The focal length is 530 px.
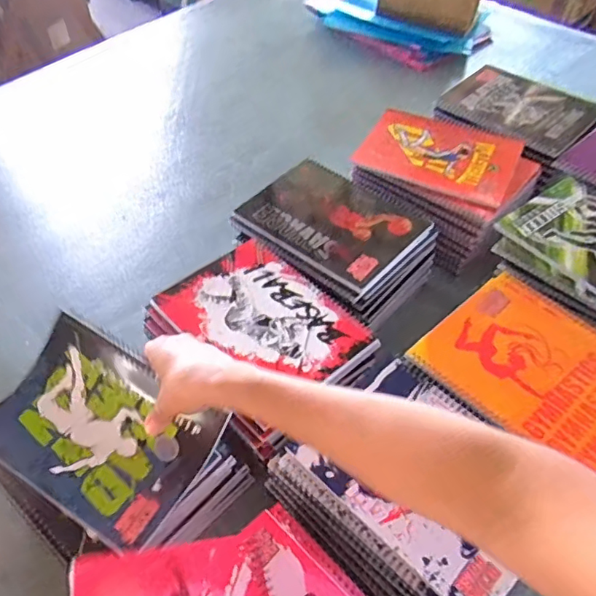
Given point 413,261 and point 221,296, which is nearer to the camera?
point 221,296

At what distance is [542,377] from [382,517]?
0.705 feet

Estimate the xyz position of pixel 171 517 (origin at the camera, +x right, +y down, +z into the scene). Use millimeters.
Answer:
(-105, 182, 417)

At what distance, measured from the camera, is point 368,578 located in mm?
444

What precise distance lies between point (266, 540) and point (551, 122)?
2.311 feet

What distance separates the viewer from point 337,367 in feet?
1.714

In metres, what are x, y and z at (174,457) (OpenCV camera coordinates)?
(-0.109, 0.140, 0.447)

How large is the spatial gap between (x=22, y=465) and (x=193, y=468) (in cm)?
15.4

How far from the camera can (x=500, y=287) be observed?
597mm

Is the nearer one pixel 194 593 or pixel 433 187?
pixel 194 593

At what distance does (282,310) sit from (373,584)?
27.3cm

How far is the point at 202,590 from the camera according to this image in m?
0.359

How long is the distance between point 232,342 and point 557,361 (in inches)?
12.53

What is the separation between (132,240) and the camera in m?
0.765

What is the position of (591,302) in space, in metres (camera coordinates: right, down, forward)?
(0.315, 0.007, 0.604)

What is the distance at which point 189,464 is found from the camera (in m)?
0.435

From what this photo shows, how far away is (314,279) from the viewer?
1.977ft

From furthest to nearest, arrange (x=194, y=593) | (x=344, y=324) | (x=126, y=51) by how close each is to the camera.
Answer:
1. (x=126, y=51)
2. (x=344, y=324)
3. (x=194, y=593)

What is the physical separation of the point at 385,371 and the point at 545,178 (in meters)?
0.406

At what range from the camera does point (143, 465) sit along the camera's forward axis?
1.443 ft

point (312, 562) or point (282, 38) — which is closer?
point (312, 562)

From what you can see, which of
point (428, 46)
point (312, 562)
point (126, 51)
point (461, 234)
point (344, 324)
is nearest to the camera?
point (312, 562)

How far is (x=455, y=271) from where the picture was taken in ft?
2.364
